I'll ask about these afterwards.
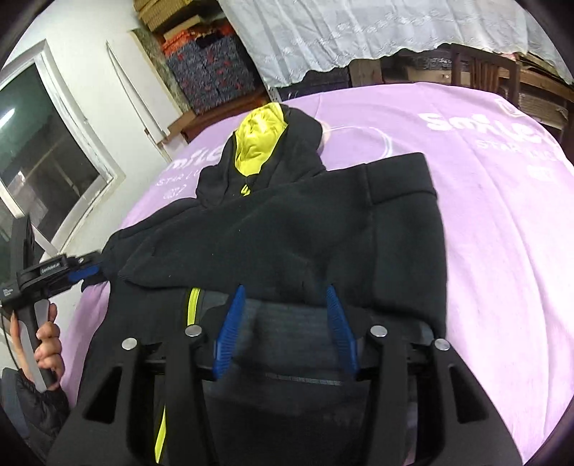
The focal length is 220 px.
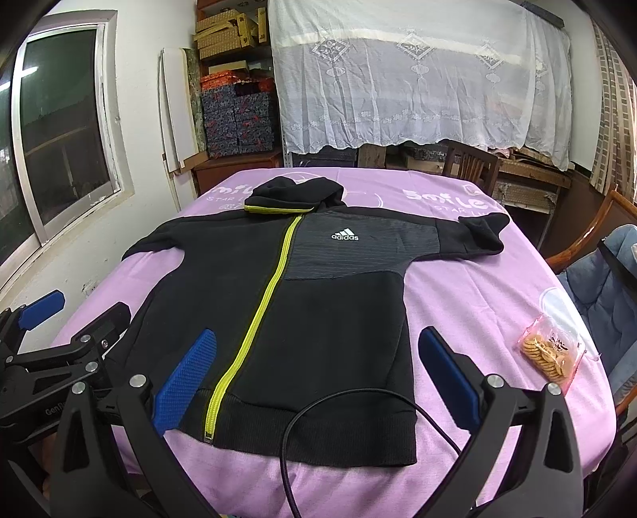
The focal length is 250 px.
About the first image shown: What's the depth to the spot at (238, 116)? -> The spot at (238, 116) sits 55.9 cm from the camera.
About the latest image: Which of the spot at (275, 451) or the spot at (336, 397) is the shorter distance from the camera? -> Between the spot at (275, 451) and the spot at (336, 397), the lens is nearest to the spot at (275, 451).
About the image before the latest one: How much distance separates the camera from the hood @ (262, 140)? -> The hood @ (262, 140) is at a depth of 31.0 cm.
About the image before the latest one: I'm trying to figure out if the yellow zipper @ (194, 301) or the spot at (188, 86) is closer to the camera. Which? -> Measured from the camera, the closer of the yellow zipper @ (194, 301) and the spot at (188, 86) is the yellow zipper @ (194, 301).
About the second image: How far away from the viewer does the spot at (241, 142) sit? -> The z-distance from the camera to the spot at (241, 142) is 146.0 cm.
